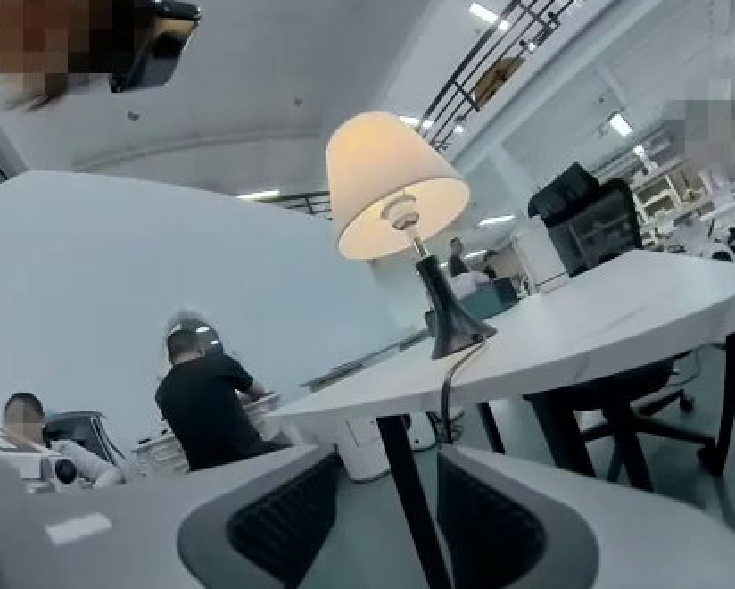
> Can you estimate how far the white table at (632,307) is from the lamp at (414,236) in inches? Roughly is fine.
11 in
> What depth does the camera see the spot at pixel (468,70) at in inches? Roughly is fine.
120 in
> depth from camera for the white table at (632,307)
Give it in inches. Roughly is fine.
5 in
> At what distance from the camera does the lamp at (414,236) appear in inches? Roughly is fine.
15 in
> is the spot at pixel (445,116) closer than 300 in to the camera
Yep
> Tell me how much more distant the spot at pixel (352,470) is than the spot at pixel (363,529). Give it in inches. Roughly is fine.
21 in
